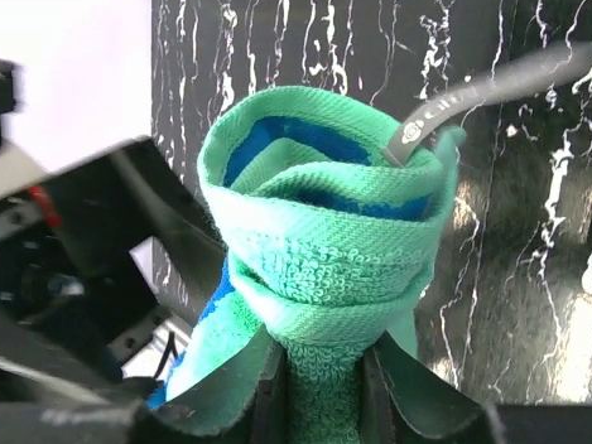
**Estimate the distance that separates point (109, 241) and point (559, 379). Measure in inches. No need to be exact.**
10 in

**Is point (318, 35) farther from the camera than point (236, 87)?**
no

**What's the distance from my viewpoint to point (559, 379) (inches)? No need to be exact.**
11 in

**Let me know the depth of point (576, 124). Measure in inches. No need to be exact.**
10 in

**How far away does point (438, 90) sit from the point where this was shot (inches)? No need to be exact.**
13 in

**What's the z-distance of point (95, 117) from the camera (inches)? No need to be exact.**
30 in

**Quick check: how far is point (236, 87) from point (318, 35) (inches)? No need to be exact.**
6 in

